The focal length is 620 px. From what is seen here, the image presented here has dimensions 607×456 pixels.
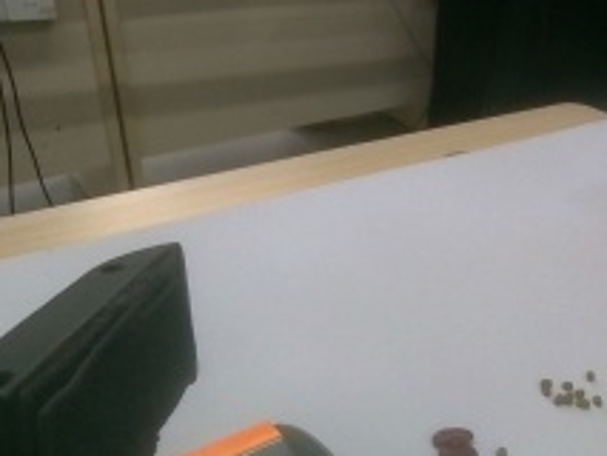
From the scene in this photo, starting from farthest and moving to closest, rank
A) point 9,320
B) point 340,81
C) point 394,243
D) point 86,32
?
point 340,81 > point 86,32 > point 394,243 > point 9,320

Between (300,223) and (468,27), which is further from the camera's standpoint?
(468,27)

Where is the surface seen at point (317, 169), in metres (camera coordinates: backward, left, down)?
(-0.548, -0.014, -0.051)

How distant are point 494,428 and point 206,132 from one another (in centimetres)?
142.4

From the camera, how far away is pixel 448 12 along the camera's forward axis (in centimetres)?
152.9

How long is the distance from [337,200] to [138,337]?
0.37m

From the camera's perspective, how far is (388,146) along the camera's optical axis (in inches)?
23.26

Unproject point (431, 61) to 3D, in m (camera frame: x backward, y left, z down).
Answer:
(-1.800, -0.380, -0.495)

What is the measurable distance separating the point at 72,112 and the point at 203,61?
313 mm

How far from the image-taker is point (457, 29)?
5.076ft

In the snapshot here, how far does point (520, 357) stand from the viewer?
30.1 cm

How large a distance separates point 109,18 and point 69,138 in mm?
270

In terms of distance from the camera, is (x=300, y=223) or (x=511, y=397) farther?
(x=300, y=223)

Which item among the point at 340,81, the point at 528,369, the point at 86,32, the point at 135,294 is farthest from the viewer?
the point at 340,81

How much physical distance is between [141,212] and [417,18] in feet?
4.72

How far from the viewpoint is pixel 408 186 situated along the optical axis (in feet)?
1.54

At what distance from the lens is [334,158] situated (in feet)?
1.86

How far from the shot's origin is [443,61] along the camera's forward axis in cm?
160.2

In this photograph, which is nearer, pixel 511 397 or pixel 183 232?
pixel 511 397

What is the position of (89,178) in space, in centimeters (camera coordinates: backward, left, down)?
(-151.8, 47.7, -11.4)

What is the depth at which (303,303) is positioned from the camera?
1.139 feet

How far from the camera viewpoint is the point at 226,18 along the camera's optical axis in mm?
1513

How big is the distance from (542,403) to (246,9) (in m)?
1.41
